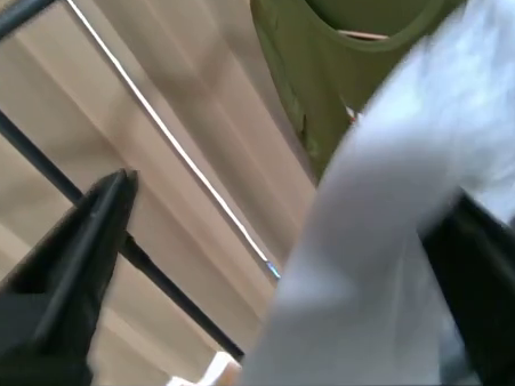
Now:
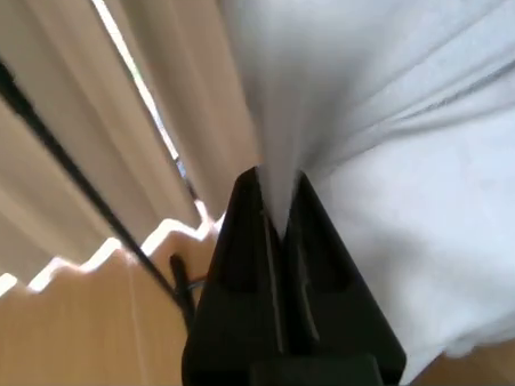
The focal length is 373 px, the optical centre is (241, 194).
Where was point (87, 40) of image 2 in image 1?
[179, 188]
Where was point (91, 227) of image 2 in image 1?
[206, 347]
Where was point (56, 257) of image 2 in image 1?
[174, 377]
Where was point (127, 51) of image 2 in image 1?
[212, 188]
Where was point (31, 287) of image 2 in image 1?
out of view
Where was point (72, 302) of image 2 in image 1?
out of view
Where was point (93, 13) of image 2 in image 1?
[181, 167]
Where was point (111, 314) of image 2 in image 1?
out of view
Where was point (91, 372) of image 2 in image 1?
out of view
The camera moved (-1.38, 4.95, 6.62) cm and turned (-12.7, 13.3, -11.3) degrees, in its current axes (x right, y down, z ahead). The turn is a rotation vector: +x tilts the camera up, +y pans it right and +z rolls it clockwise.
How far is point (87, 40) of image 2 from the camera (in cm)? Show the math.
Match in image 1: (179, 188)
Lens distortion: small
Corrected for the turn = (179, 188) rotated by (12.7, -13.3, 11.3) degrees = (93, 78)
Disparity in y = 78 - 40 = 38 px
Pixels from centre = 78 - 194 = -116 px
Depth = (focal length × move down - pixels from centre × move ahead) / disparity = (373 × 4.95 - (-116) × 6.62) / 38 = (1846.35 - (-767.92)) / 38 = 2614.27 / 38 = 68.8 cm
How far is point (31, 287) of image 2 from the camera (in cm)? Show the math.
Match in image 1: out of view, so can't triangulate
Depth ≈ 118.8 cm
